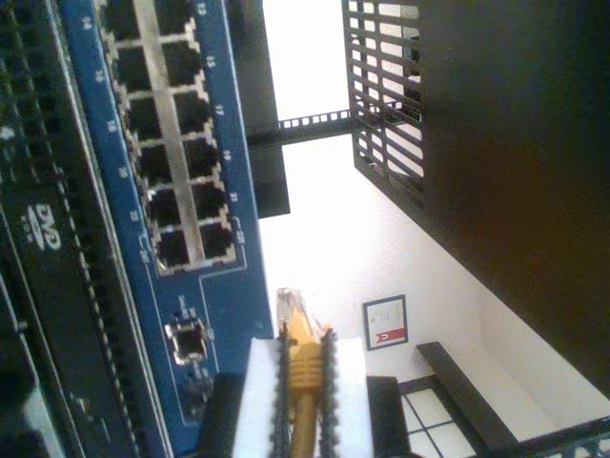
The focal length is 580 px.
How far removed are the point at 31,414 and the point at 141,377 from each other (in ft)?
0.11

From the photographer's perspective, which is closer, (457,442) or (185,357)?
(185,357)

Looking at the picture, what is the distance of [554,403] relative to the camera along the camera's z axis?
109.33 inches

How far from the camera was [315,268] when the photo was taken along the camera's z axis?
9.889 feet

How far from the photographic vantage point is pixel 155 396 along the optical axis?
0.656ft

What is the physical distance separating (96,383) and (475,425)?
9.380ft

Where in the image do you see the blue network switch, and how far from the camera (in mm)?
[239,277], 195 mm

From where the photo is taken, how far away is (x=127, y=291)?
0.18 m

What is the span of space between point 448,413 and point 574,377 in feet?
2.10

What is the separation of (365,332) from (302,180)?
936 mm

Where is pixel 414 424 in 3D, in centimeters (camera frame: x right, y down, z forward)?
(50.3, 97.0, 287.8)

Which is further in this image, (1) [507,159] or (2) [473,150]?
(2) [473,150]

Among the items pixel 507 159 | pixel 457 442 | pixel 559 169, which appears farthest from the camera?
pixel 457 442

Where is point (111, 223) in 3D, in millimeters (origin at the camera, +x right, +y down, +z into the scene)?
(-60, -1, 173)

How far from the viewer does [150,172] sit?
17.6 centimetres

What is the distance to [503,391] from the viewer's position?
9.990 feet

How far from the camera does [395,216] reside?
3022 mm

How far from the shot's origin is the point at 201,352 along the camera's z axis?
0.662ft

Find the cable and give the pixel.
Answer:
(305, 366)
